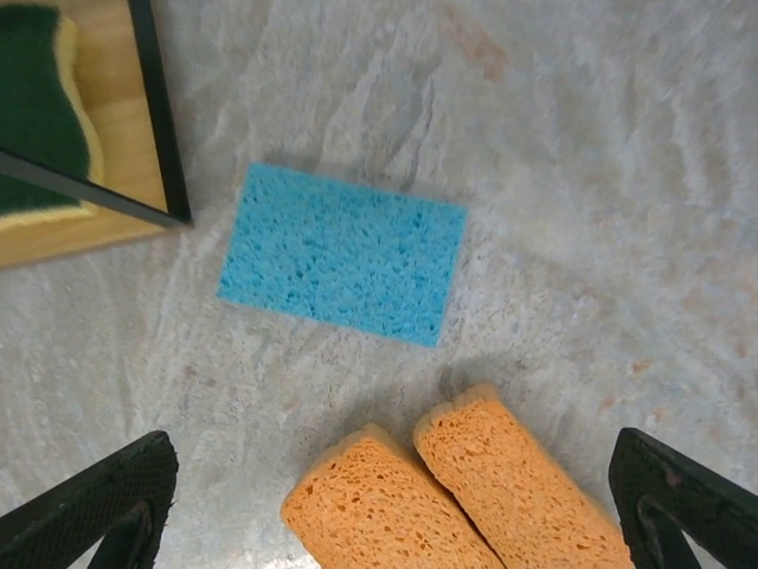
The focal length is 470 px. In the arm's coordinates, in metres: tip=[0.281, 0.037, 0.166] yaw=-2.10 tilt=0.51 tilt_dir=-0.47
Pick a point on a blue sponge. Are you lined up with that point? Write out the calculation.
Blue sponge: pixel (333, 251)
Spot straight below the gripper: (401, 364)
Error right in the image ≈ -0.035 m
Error up in the image ≈ 0.060 m
Image right, in the arm's axes = (cos(yaw), sin(yaw)) = (cos(-2.10), sin(-2.10)) = (-0.505, -0.863)
Image up, in the arm's axes = (-sin(yaw), cos(yaw)) = (0.863, -0.505)
Move = error right · image right + error up · image up = -0.035 · (-0.505, -0.863) + 0.060 · (0.863, -0.505) = (0.069, 0.000) m
Goal = tip + move = (0.281, 0.037) + (0.069, 0.000) = (0.350, 0.037) m
Length of the move = √(0.069² + 0.000²) = 0.069 m
Lined up (within 0.02 m)? 0.069 ≥ 0.02, so no
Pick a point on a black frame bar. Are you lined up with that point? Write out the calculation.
Black frame bar: pixel (17, 166)
Spot straight below the gripper: (401, 364)
Error right in the image ≈ -0.120 m
Error up in the image ≈ 0.076 m
Image right, in the arm's axes = (cos(yaw), sin(yaw)) = (cos(-2.10), sin(-2.10)) = (-0.505, -0.863)
Image up, in the arm's axes = (-sin(yaw), cos(yaw)) = (0.863, -0.505)
Move = error right · image right + error up · image up = -0.120 · (-0.505, -0.863) + 0.076 · (0.863, -0.505) = (0.126, 0.065) m
Goal = tip + move = (0.281, 0.037) + (0.126, 0.065) = (0.407, 0.102) m
Length of the move = √(0.126² + 0.065²) = 0.142 m
Lined up (within 0.02 m)? 0.142 ≥ 0.02, so no
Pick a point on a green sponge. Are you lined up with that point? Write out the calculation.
Green sponge: pixel (45, 125)
Spot straight below the gripper: (401, 364)
Error right in the image ≈ -0.179 m
Error up in the image ≈ 0.124 m
Image right, in the arm's axes = (cos(yaw), sin(yaw)) = (cos(-2.10), sin(-2.10)) = (-0.505, -0.863)
Image up, in the arm's axes = (-sin(yaw), cos(yaw)) = (0.863, -0.505)
Move = error right · image right + error up · image up = -0.179 · (-0.505, -0.863) + 0.124 · (0.863, -0.505) = (0.197, 0.092) m
Goal = tip + move = (0.281, 0.037) + (0.197, 0.092) = (0.478, 0.129) m
Length of the move = √(0.197² + 0.092²) = 0.217 m
Lined up (within 0.02 m)? 0.217 ≥ 0.02, so no
